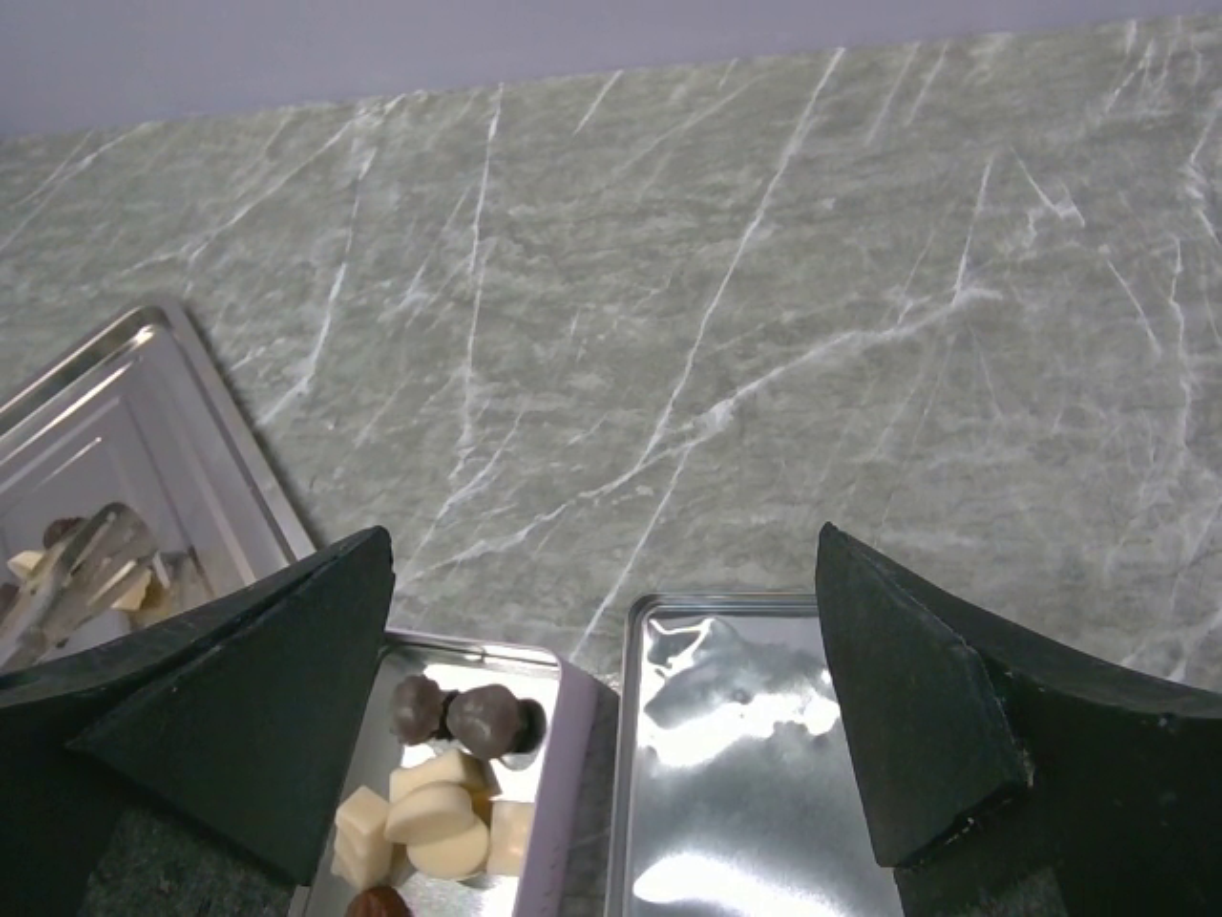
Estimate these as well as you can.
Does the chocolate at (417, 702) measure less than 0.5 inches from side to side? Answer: No.
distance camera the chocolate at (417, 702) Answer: Approximately 12.9 inches.
